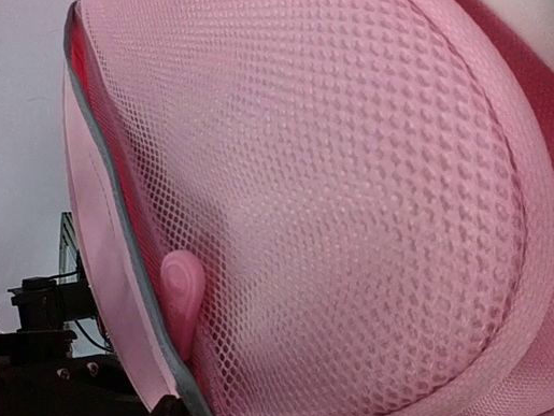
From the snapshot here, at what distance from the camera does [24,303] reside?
46.4 centimetres

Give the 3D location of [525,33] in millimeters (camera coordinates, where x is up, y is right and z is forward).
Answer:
(40, 57, 66)

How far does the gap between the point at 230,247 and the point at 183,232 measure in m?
0.016

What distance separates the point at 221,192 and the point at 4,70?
1.914 ft

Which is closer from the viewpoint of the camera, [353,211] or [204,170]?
[353,211]

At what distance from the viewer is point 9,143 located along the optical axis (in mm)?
502

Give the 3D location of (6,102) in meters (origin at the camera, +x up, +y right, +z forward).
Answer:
(0.175, -0.429, 0.469)

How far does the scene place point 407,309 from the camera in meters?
0.062

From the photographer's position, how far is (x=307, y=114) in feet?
0.233

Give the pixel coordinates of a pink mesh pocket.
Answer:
[347,180]

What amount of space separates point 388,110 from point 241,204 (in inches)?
1.49

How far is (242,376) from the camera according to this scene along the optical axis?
0.078m

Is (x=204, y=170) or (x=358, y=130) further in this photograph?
(x=204, y=170)

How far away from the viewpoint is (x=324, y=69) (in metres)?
0.068

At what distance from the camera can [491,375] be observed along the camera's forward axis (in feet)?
0.184

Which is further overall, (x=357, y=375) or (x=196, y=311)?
(x=196, y=311)

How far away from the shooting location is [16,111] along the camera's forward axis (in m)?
0.488

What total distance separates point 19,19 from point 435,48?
612 mm
